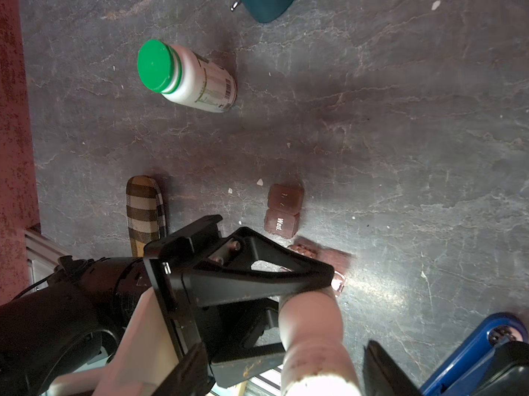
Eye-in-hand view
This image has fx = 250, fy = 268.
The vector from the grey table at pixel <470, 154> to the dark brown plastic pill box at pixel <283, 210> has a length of 19.6cm.
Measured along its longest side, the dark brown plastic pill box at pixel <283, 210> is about 5.9cm.
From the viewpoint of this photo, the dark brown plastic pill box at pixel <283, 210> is 30.1cm away.
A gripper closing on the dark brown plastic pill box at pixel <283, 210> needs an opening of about 4.0cm.
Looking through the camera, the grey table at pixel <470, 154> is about 24.1cm away.
